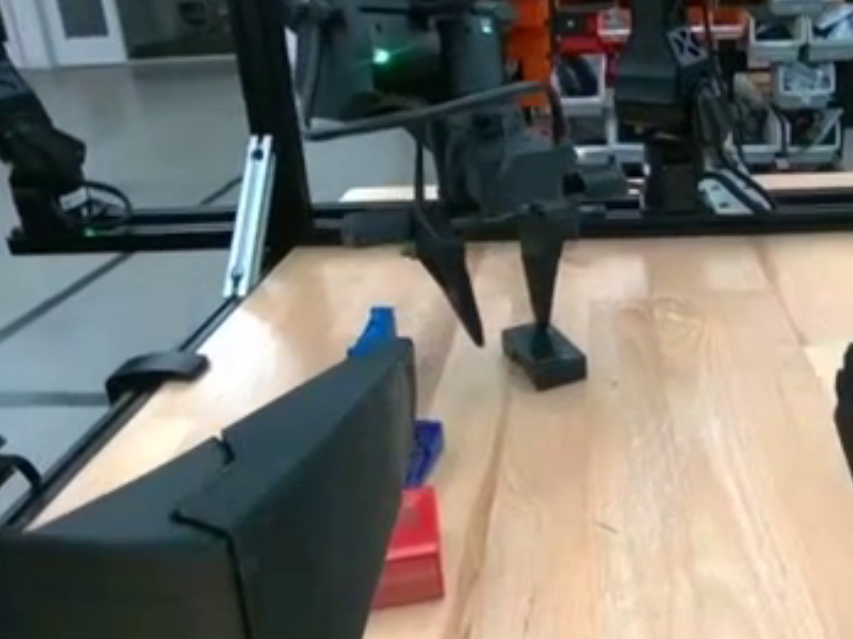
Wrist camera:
relative position of the red plug block seen at [411, 573] wrt fingertips in gripper coords
(Unit: metres) Digits only. Count left and down and forward as positive.
0.066, 0.194, 0.164
